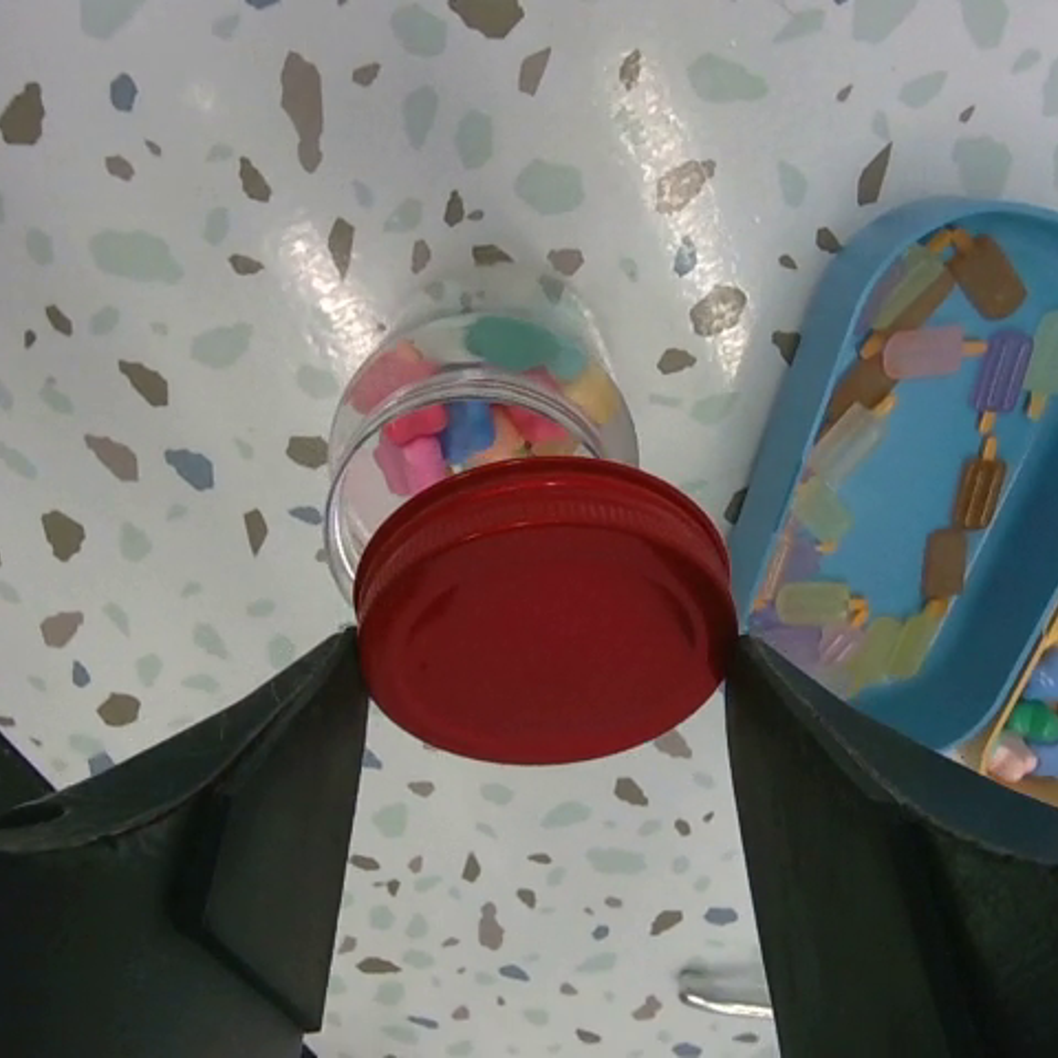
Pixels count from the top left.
> Suppose you trimmed away the right half of the picture. Would most of the blue tin at pixel (x=957, y=441) remain?
no
> If the blue tin at pixel (x=957, y=441) is the target, which direction of camera turn would correct the aim, left or right?
right
